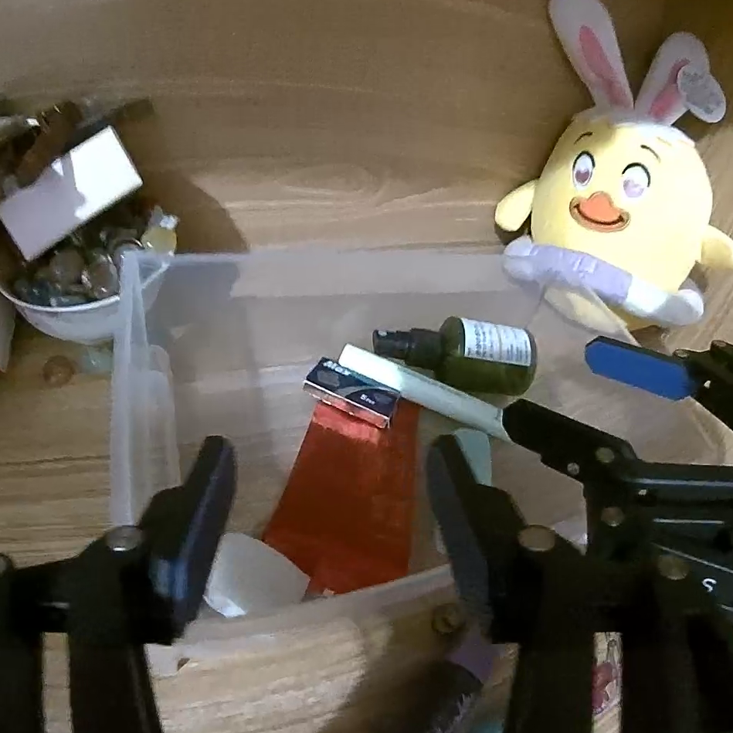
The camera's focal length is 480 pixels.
**Question:** In the picture, would the red packet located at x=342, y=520 be moved right or left to get to the dark bottle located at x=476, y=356?
A. right
B. left
**Answer:** A

**Question:** Is the dark bottle less than 1.9 centimeters wide?
A. No
B. Yes
**Answer:** A

**Question:** Using the red packet as the origin, is the dark bottle up or down along the image's vertical axis?
A. up
B. down
**Answer:** A

